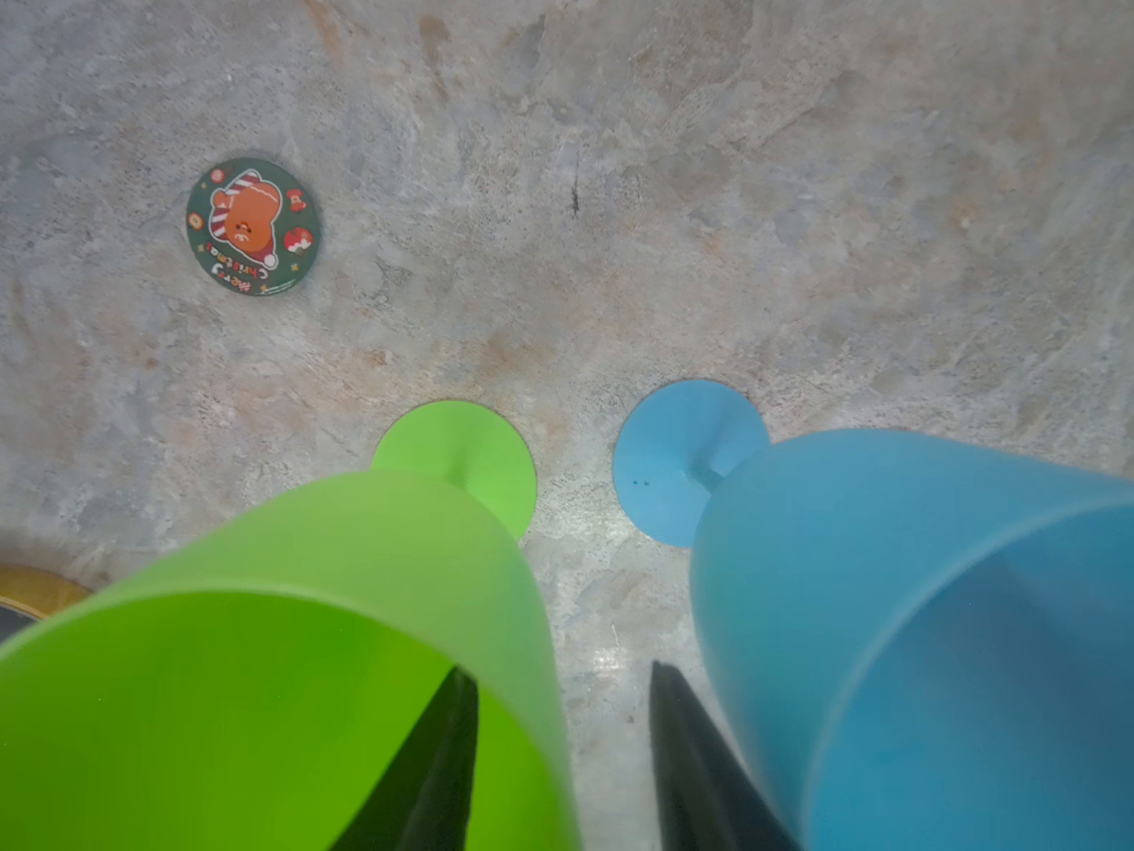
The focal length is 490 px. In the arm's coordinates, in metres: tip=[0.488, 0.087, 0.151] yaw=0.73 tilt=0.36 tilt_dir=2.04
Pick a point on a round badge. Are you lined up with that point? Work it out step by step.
Round badge: at (252, 211)
Going straight down, the gripper lands at: (544, 495)
Gap right in the image ≈ -0.116 m
Gap up in the image ≈ 0.112 m
Image right, in the arm's axes = (cos(yaw), sin(yaw)) = (cos(0.73), sin(0.73)) = (0.745, 0.667)
Image up, in the arm's axes = (-sin(yaw), cos(yaw)) = (-0.667, 0.745)
Move = gap right × image right + gap up × image up = -0.116 × (0.745, 0.667) + 0.112 × (-0.667, 0.745) = (-0.161, 0.006) m
Target = tip + move = (0.488, 0.087) + (-0.161, 0.006) = (0.327, 0.093) m
Distance to move = √((-0.161)² + 0.006²) = 0.161 m
Lined up (within 0.02 m)? 0.161 ≥ 0.02, so no
